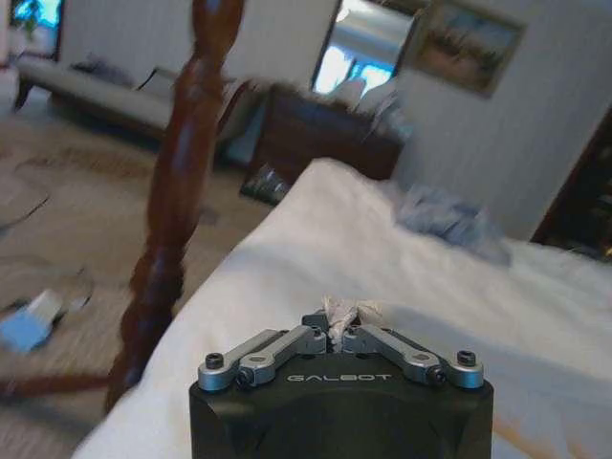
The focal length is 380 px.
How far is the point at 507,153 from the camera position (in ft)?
11.292

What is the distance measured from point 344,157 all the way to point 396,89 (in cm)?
67.4

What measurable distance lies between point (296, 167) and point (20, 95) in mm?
2286

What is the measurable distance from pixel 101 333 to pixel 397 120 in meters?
2.573

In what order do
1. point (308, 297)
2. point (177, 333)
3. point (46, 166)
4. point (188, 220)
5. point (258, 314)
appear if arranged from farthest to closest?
1. point (46, 166)
2. point (188, 220)
3. point (308, 297)
4. point (258, 314)
5. point (177, 333)

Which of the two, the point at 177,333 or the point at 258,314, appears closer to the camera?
the point at 177,333

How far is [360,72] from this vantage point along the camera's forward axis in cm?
332.2

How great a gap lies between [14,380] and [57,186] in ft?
4.682

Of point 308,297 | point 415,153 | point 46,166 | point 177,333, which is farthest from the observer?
point 415,153

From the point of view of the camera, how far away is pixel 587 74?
3182mm

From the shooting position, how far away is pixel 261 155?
3.179m

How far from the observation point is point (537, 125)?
334.4 centimetres

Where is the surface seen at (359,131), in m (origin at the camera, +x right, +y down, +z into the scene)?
(0.407, -0.829, 3.033)

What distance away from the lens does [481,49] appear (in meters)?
3.199

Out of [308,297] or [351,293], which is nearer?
[308,297]

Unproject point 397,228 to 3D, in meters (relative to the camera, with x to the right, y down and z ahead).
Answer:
(0.254, -0.018, 1.078)

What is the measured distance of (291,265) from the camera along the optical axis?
0.610m

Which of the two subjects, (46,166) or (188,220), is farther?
(46,166)

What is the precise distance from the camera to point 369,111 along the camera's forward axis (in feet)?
10.006

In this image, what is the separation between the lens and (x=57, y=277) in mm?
1348

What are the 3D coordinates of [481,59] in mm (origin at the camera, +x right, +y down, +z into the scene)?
(1489, -1505, 3225)

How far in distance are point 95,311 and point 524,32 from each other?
3703 mm

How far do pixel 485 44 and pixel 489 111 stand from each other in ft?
1.819
